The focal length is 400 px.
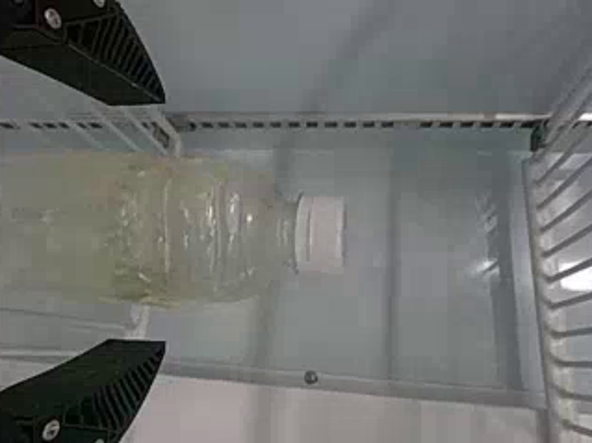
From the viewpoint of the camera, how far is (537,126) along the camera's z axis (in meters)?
0.276

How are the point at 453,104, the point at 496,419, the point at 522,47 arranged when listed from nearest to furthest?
the point at 522,47
the point at 496,419
the point at 453,104

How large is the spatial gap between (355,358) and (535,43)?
0.228 metres

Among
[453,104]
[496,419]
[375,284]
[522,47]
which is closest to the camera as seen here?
[522,47]

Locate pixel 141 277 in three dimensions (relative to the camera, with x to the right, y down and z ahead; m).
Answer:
(-0.054, 0.019, 0.143)

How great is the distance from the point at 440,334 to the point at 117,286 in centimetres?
22.4

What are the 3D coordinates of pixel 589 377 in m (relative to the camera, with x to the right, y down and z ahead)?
(0.195, 0.104, 0.258)

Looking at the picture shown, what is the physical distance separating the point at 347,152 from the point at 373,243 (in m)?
0.081

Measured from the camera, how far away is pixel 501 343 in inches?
10.81

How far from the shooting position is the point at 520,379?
0.266 metres

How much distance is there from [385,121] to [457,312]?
149 mm

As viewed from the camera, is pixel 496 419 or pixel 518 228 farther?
pixel 518 228

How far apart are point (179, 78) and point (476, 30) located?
0.187 m

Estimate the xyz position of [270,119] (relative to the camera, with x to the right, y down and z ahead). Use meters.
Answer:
(-0.020, -0.078, 0.310)

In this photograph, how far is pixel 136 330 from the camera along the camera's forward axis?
0.292 metres

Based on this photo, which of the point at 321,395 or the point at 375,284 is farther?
the point at 375,284

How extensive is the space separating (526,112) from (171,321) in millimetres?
302

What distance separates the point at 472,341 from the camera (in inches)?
10.95

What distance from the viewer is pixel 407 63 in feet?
0.788

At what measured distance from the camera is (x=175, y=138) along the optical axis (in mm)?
334

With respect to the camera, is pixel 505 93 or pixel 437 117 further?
pixel 437 117

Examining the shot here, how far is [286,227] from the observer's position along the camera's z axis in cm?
14.9

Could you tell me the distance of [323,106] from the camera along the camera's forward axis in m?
0.290
